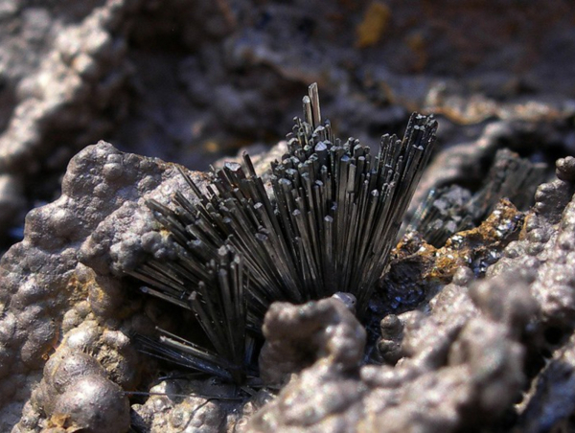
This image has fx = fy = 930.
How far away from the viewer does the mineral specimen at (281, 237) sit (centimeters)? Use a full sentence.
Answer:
Relative to the camera, the mineral specimen at (281, 237) sits at a depth of 4.6 cm.
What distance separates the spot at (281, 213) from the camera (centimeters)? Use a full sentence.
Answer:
The range from the camera to the spot at (281, 213) is 4.6 cm.
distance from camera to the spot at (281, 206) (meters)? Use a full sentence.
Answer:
From the lens, the spot at (281, 206) is about 0.046 m away.
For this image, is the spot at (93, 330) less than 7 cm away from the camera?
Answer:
yes
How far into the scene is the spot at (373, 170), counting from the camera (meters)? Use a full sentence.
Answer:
The distance between the lens and the spot at (373, 170) is 0.046 m.
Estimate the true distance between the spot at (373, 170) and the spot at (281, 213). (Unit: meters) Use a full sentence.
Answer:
The 3D distance between the spot at (373, 170) and the spot at (281, 213) comes to 0.005 m.
